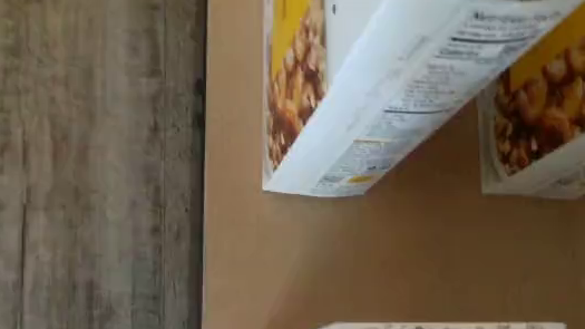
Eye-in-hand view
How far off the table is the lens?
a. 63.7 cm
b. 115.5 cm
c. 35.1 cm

c.

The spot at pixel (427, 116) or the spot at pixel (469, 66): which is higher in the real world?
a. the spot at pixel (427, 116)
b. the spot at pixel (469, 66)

b.

